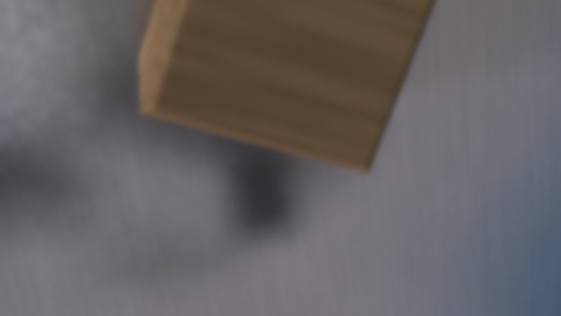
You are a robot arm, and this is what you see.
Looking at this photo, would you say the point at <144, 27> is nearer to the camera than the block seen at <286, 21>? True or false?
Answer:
false
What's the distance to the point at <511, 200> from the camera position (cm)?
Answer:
Its depth is about 14.0 centimeters.
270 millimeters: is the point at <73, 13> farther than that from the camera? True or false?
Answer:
false
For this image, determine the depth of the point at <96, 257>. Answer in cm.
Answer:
Estimated at 13.0 centimeters.
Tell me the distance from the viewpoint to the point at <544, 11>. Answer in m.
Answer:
Approximately 0.128 meters.
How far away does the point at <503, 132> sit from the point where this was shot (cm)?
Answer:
Close to 13.5 centimeters.
